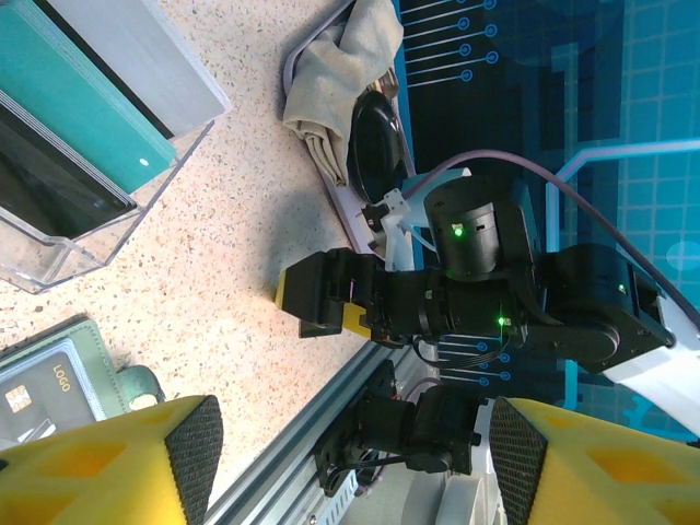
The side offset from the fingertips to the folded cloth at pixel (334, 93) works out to 0.9 in left.
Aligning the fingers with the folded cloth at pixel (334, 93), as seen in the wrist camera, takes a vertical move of 1.3 in up.
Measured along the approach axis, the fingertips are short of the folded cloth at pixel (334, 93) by 14.1 in.
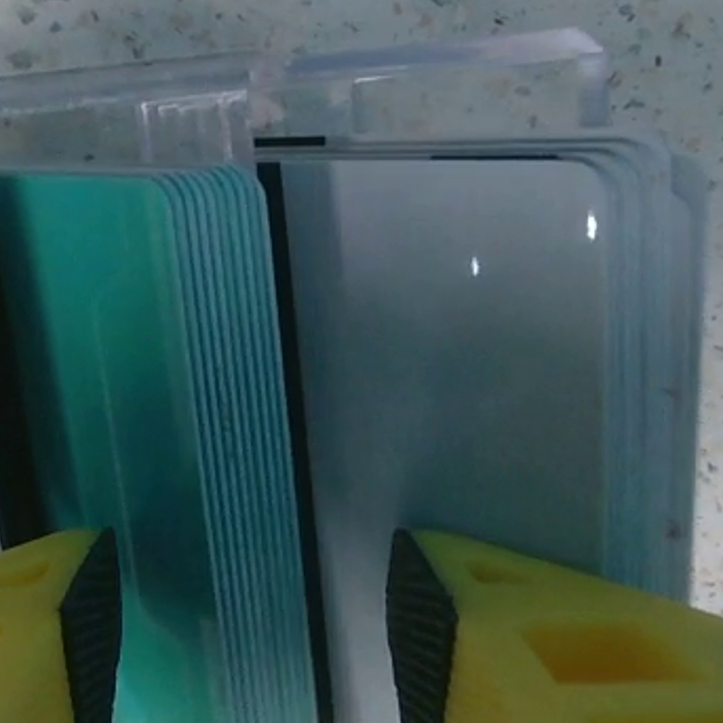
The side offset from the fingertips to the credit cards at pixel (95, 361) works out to 0.7 in left.
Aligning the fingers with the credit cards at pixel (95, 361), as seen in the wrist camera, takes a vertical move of 0.9 in up.
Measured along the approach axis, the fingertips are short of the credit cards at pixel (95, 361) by 0.4 in.
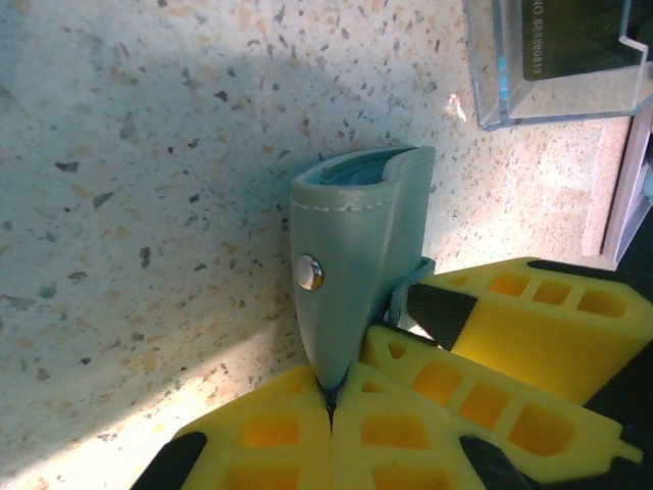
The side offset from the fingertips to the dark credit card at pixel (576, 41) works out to 3.3 in right.
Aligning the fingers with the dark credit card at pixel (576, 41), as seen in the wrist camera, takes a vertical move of 2.9 in up.
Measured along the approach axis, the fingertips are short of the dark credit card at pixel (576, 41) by 3.4 in.
